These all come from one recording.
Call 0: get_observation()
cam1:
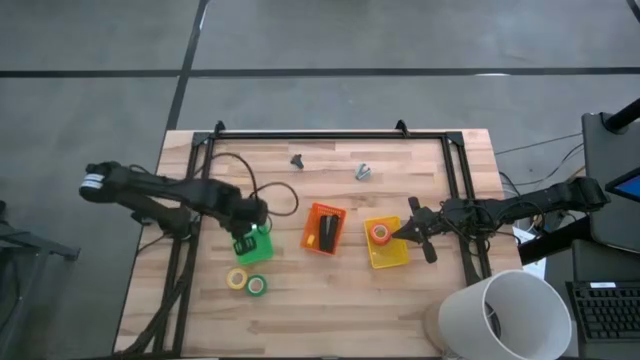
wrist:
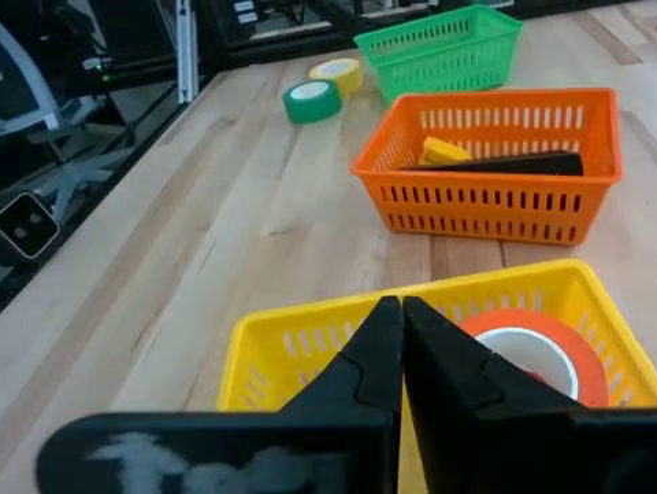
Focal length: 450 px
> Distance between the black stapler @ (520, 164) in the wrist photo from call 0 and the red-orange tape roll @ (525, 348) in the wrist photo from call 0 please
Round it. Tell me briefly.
It's about 0.16 m.
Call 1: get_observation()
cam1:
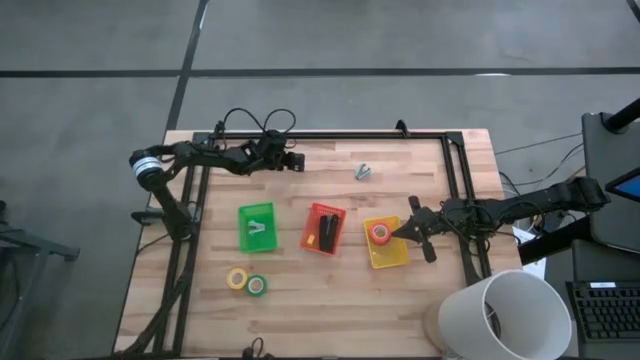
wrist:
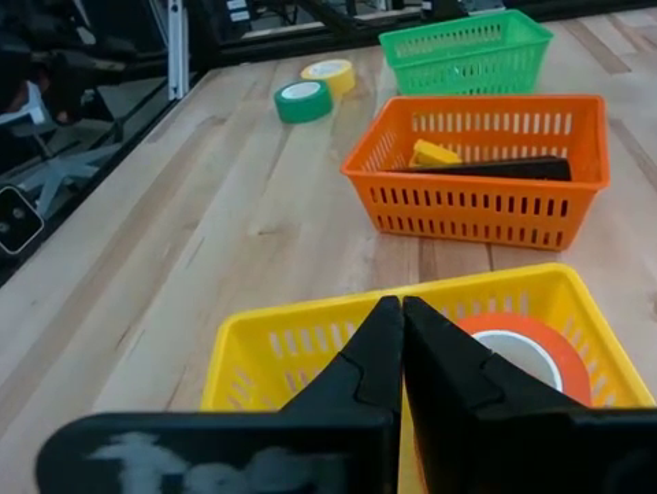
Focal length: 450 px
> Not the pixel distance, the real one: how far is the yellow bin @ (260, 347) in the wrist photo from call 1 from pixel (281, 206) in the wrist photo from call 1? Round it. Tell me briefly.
The distance is about 0.18 m.
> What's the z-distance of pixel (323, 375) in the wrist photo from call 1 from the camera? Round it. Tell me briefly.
Roughly 0.07 m.
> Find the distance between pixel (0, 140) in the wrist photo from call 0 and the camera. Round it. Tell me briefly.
It's 1.94 m away.
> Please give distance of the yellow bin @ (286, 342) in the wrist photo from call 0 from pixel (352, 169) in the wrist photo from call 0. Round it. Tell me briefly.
Estimated: 0.12 m.
